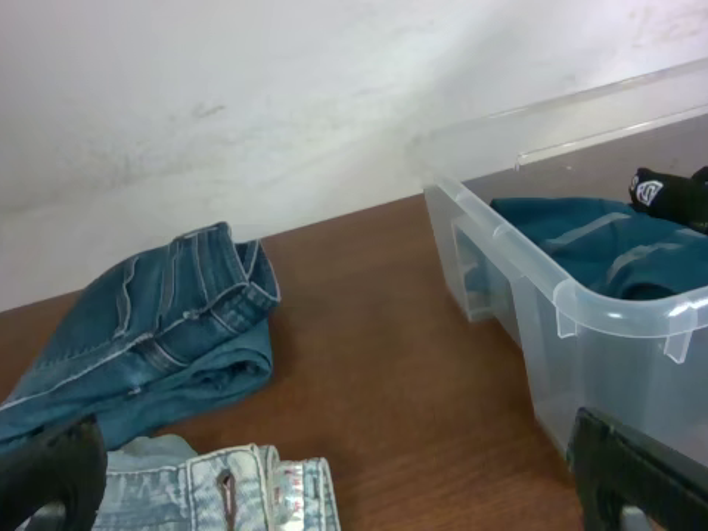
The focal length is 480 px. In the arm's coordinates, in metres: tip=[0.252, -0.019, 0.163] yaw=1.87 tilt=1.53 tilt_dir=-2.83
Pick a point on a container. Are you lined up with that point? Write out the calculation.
Container: pixel (685, 362)
Where the gripper would land if lowered straight down: below the picture
Offset right in the picture ~ 0.121 m
Offset up in the picture ~ 0.076 m
Picture right, in the arm's axes = (cos(yaw), sin(yaw)) = (cos(1.87), sin(1.87)) = (-0.295, 0.956)
Picture up, in the arm's axes = (-sin(yaw), cos(yaw)) = (-0.956, -0.295)
Move = offset right * picture right + offset up * picture up = 0.121 * (-0.295, 0.956) + 0.076 * (-0.956, -0.295) = (-0.108, 0.093) m
Goal = tip + move = (0.252, -0.019) + (-0.108, 0.093) = (0.144, 0.074) m
Distance to move = sqrt((-0.108)**2 + 0.093**2) = 0.143 m
Lined up (within 0.02 m)? 0.143 >= 0.02, so no
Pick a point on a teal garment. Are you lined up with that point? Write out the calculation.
Teal garment: pixel (632, 255)
Where the gripper would land if lowered straight down: below the picture
Offset right in the picture ~ 0.156 m
Offset up in the picture ~ 0.181 m
Picture right, in the arm's axes = (cos(yaw), sin(yaw)) = (cos(1.87), sin(1.87)) = (-0.295, 0.956)
Picture up, in the arm's axes = (-sin(yaw), cos(yaw)) = (-0.956, -0.295)
Move = offset right * picture right + offset up * picture up = 0.156 * (-0.295, 0.956) + 0.181 * (-0.956, -0.295) = (-0.219, 0.096) m
Goal = tip + move = (0.252, -0.019) + (-0.219, 0.096) = (0.033, 0.077) m
Distance to move = sqrt((-0.219)**2 + 0.096**2) = 0.239 m
Lined up (within 0.02 m)? 0.239 >= 0.02, so no
